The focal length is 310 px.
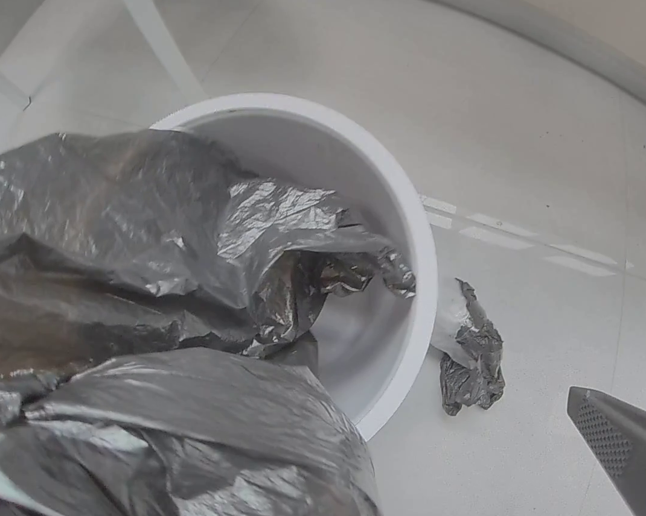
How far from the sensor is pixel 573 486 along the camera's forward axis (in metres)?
0.330

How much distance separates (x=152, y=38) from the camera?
0.977 ft

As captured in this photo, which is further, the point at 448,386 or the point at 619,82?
the point at 619,82

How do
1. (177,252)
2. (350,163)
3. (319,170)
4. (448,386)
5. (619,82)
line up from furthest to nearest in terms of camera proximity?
(619,82), (448,386), (319,170), (350,163), (177,252)

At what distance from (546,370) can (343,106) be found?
51.5 centimetres

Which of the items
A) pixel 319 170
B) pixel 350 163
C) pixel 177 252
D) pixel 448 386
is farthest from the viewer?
pixel 448 386

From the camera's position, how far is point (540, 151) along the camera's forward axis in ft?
1.390

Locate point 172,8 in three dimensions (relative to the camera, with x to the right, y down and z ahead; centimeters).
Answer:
(-35.4, -50.4, 54.0)

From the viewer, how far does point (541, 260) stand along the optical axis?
39.6 centimetres

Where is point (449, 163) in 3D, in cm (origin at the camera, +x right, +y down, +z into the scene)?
(18.7, -14.5, 43.3)

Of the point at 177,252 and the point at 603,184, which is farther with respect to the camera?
the point at 603,184

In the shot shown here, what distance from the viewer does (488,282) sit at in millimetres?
399

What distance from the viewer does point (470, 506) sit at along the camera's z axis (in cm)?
34.8

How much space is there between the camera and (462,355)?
33.5 centimetres

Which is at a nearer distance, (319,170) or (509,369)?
(319,170)

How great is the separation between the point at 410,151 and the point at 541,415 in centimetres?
45.2

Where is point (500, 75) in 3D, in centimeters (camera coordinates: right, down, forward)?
(31.1, -34.3, 45.5)

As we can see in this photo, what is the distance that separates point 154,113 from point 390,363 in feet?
1.799

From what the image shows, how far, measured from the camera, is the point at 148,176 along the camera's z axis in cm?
16.5

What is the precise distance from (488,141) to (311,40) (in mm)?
359

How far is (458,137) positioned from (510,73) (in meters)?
0.203

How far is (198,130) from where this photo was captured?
202 mm

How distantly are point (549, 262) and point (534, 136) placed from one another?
0.226 meters
